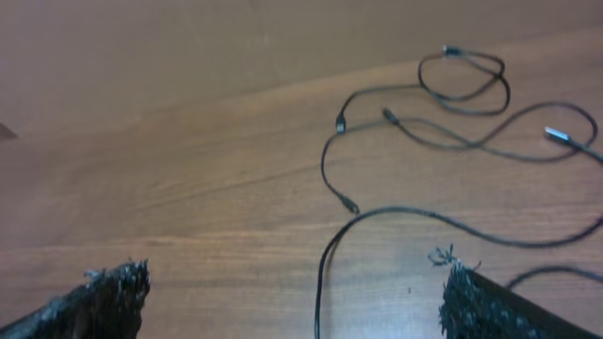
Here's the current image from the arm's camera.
Q1. Under 90 cm from the camera, pixel (203, 281)?
A1. Yes.

Q2. Is it pixel (23, 219) or pixel (582, 242) that's farther from the camera? Use a full sentence.
A2. Out of pixel (23, 219) and pixel (582, 242), the one further from the camera is pixel (23, 219).

Q3. how far between pixel (256, 296) and pixel (23, 219)
A rough figure will do. Use a full sentence.
A3. Between pixel (256, 296) and pixel (23, 219), the distance is 56 cm.

Q4. So how far is pixel (418, 114) from pixel (402, 207)? A rough figure will do. Use a full sentence.
A4. The Euclidean distance from pixel (418, 114) to pixel (402, 207) measures 19 cm.

